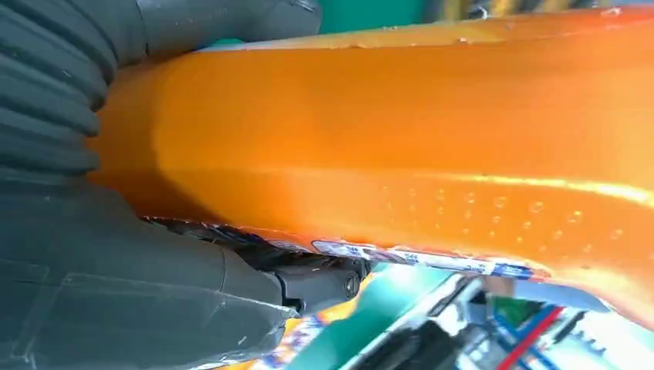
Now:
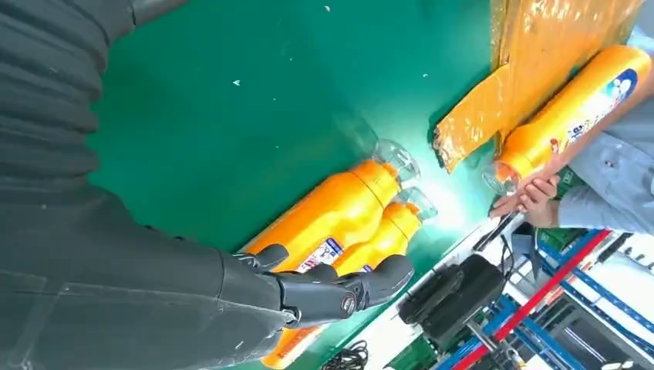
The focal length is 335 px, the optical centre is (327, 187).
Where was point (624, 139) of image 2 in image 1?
hidden
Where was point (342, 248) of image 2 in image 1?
hidden
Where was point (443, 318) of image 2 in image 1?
out of view
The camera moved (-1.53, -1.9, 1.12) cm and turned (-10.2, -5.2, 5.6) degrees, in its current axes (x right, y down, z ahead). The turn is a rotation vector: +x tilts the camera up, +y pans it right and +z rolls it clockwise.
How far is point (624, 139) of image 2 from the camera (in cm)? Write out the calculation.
In image 1: hidden, so can't triangulate
Estimated depth ≈ 69.0 cm
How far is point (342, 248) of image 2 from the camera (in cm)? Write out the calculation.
In image 1: hidden, so can't triangulate
Estimated depth ≈ 34.5 cm
